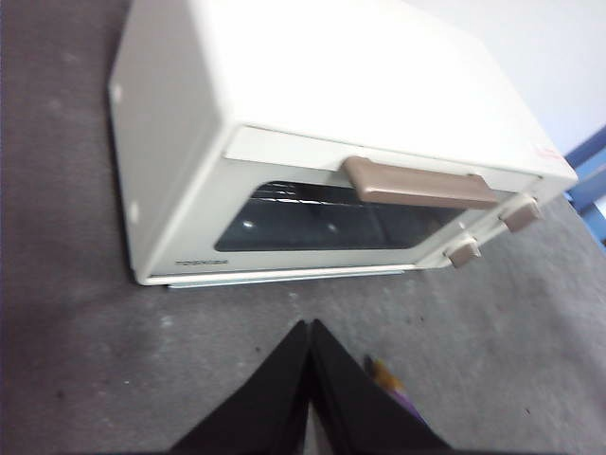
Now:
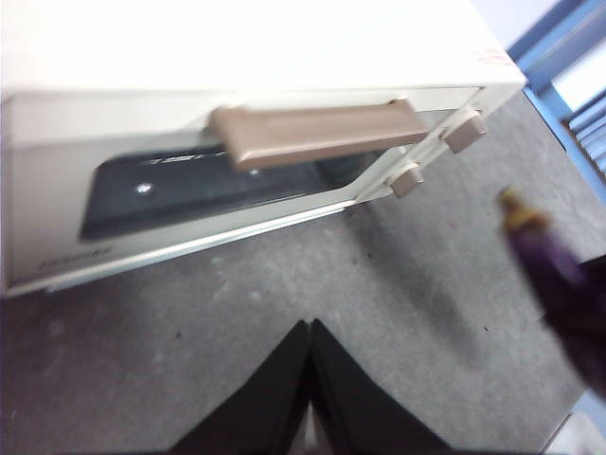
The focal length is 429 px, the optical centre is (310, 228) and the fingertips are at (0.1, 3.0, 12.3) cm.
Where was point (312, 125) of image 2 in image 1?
[412, 179]
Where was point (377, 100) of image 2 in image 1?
[459, 171]
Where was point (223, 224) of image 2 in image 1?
[308, 261]
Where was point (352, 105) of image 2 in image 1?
[439, 172]
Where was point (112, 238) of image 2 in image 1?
[234, 252]
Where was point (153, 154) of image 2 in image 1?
[294, 185]
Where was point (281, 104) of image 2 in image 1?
[392, 161]
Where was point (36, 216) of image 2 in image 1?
[202, 217]
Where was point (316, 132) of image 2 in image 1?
[414, 184]
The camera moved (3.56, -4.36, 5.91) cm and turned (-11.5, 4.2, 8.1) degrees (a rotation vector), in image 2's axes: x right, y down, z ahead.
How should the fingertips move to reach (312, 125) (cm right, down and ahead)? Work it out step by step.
Same point in image 1: (412, 179)
Lens distortion: small
Without the rotation = (412, 179) rotated by (11.5, -4.2, -8.1) degrees = (369, 78)
Parallax in x = 369 − 312 = 57 px
Pixels from centre = 369 − 310 = 59 px
Depth = (focal length × move right − pixels from centre × move ahead) ÷ parallax = (429 × 3.56 − 59 × 5.91) ÷ 57 = (1527.24 − 348.69) ÷ 57 = 1178.55 ÷ 57 = 20.7 cm
Right of the camera = (x − centre x) × depth ÷ focal length = (312 − 310) × 20.7 ÷ 429 = 0.1 cm
Down from the camera = (y − centre y) × depth ÷ focal length = (125 − 228) × 20.7 ÷ 429 = -5.0 cm
Offset = (right, down, depth) − fingertips = (0.1, -5.0, 20.7) − (0.1, 3.0, 12.3) = (0.0, -8.0, 8.4) cm
Between the fingers? no
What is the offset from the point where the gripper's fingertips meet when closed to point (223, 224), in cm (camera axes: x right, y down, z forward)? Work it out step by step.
Same point in image 1: (308, 261)
Lens distortion: small
Without the rotation = (308, 261) rotated by (11.5, -4.2, -8.1) degrees = (275, 177)
Parallax in x = 275 − 223 = 52 px
Pixels from centre = 275 − 310 = -35 px
Depth = (focal length × move right − pixels from centre × move ahead) ÷ parallax = (429 × 3.56 − (-35) × 5.91) ÷ 52 = (1527.24 − (-206.85)) ÷ 52 = 1734.09 ÷ 52 = 33.3 cm
Right of the camera = (x − centre x) × depth ÷ focal length = (223 − 310) × 33.3 ÷ 429 = -6.8 cm
Down from the camera = (y − centre y) × depth ÷ focal length = (224 − 228) × 33.3 ÷ 429 = -0.3 cm
Offset = (right, down, depth) − fingertips = (-6.8, -0.3, 33.3) − (0.1, 3.0, 12.3) = (-6.9, -3.3, 21.0) cm
Between the fingers? no
